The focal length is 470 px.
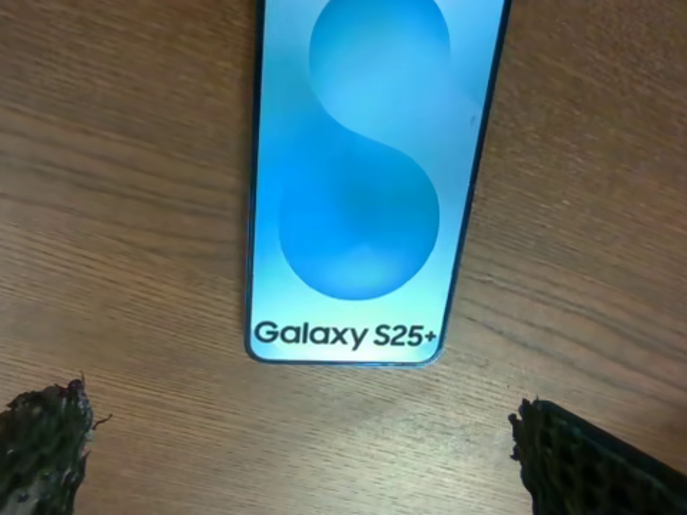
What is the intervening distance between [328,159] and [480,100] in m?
0.053

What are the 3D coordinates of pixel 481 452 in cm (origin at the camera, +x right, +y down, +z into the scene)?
(6.3, 9.0, 21.7)

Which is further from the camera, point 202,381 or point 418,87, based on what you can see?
point 202,381

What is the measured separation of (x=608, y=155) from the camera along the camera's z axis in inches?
7.06

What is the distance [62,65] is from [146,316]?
3.46 inches

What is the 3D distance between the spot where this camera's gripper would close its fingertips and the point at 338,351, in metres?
0.081

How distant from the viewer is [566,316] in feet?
0.655

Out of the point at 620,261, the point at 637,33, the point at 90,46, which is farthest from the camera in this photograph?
the point at 620,261

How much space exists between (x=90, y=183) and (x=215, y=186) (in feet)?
0.134

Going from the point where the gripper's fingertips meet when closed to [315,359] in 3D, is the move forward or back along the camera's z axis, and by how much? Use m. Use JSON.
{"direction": "forward", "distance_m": 0.081}

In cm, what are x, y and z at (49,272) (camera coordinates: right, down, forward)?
(-10.3, 0.5, 15.5)

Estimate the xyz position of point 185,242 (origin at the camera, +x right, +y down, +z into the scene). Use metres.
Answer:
(-0.056, -0.005, 0.161)

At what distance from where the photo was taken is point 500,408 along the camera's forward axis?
0.210 meters

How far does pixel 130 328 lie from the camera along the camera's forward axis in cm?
16.7

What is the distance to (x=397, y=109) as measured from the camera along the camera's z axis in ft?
0.496

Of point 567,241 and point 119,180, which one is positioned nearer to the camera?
point 119,180

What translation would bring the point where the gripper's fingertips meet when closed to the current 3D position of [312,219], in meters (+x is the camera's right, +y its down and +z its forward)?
(-0.003, -0.047, 0.063)

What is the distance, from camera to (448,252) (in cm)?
16.9

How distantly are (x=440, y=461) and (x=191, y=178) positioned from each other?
0.539ft

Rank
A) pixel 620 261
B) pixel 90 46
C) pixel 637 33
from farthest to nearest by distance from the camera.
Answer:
pixel 620 261 > pixel 637 33 > pixel 90 46

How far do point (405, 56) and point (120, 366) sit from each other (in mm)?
150

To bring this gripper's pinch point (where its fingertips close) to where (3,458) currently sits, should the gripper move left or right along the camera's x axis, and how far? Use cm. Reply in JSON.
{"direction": "left", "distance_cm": 4.3}

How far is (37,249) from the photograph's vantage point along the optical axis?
0.152m

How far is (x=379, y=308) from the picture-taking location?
0.172 meters

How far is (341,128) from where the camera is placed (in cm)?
15.0

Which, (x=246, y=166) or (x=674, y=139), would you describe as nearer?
(x=246, y=166)

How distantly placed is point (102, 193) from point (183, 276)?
39 mm
